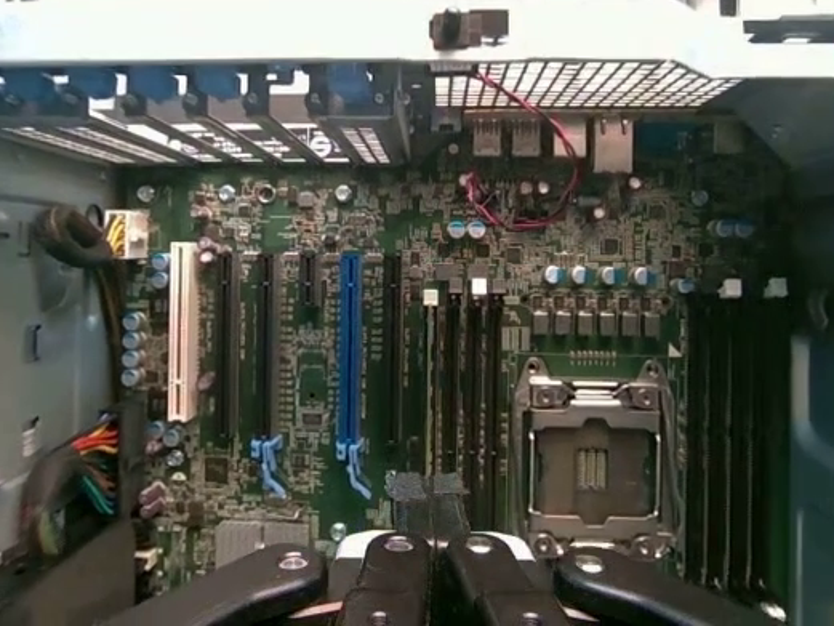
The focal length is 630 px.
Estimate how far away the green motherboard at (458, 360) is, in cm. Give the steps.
Physical span ~ 30.1 cm
Edge pixels: (146, 360), (765, 360)
Span in the image = 765 - 146 = 619 px
Distance = focal length * physical span / span in the image = 630 * 30.1 / 619 = 30.6 cm
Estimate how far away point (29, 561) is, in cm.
23.8
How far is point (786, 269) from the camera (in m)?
0.295
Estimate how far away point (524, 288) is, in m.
0.305
